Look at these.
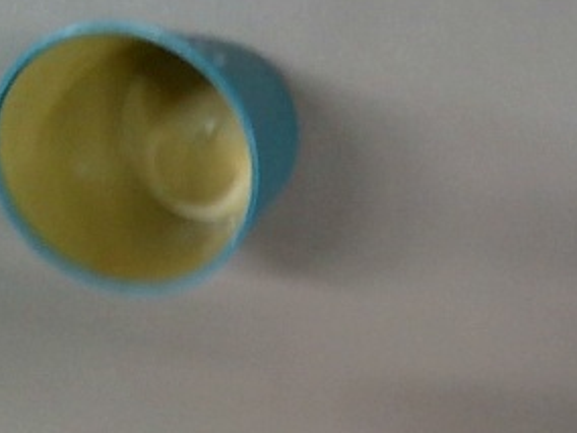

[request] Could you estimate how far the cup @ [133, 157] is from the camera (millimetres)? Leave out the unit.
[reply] 347
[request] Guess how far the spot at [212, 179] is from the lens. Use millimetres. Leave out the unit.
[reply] 348
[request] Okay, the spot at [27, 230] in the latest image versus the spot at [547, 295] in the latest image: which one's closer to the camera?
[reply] spot at [27, 230] in the latest image
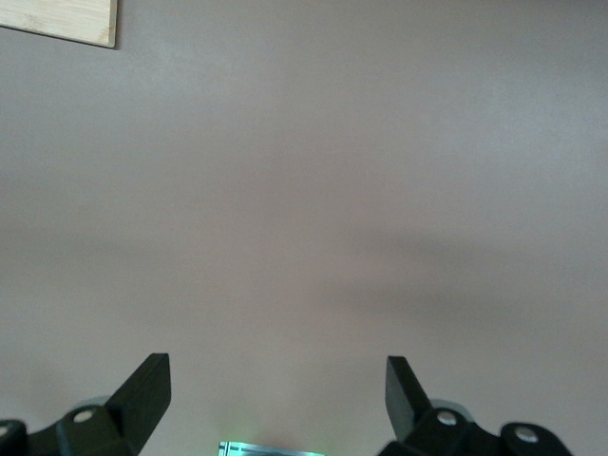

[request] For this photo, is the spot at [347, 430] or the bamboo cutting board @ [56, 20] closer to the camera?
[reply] bamboo cutting board @ [56, 20]
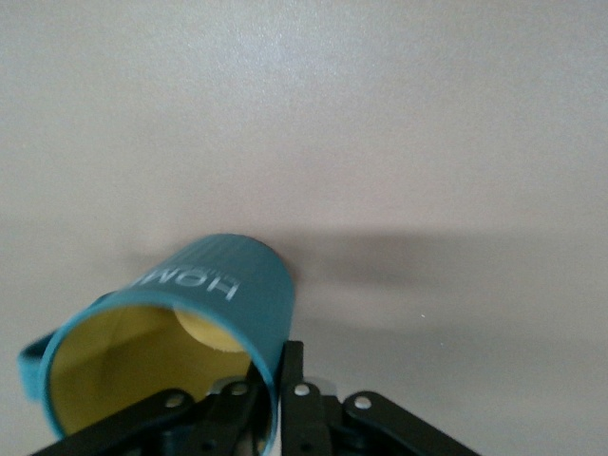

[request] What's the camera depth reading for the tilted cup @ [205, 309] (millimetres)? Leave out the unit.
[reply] 116
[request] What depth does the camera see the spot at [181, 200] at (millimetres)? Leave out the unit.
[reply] 208
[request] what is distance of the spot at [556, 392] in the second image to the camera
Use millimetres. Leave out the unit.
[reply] 632
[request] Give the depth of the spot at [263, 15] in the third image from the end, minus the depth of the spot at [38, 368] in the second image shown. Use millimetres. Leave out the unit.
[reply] -290
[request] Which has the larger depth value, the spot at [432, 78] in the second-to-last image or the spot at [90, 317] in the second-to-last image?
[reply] spot at [90, 317] in the second-to-last image
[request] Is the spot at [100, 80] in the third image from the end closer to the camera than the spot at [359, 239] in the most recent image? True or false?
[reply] False.
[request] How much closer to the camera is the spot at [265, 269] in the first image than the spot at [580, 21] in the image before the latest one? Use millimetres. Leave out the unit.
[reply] 140
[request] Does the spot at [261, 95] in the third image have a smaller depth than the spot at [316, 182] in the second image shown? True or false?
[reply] True.
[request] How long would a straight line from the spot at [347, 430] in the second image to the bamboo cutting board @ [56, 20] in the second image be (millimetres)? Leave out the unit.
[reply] 768
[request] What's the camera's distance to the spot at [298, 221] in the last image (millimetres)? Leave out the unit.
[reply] 206
